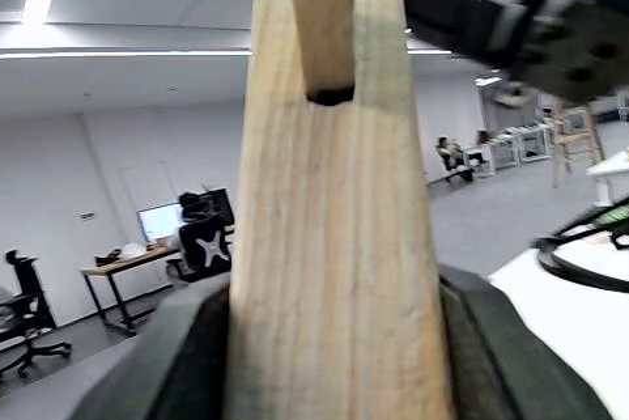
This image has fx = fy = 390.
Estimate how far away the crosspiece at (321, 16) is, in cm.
8.4
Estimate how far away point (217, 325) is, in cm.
7.4
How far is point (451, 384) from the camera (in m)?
0.068
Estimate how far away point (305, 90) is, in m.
0.093
